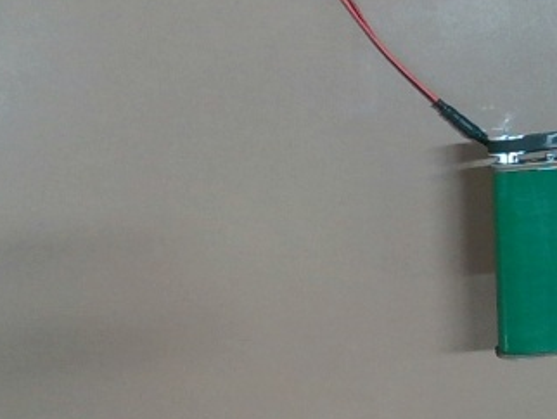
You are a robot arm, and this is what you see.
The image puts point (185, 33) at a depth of 561 millimeters.
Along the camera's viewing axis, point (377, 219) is 591 millimeters out.
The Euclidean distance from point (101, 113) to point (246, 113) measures 125 millimeters.
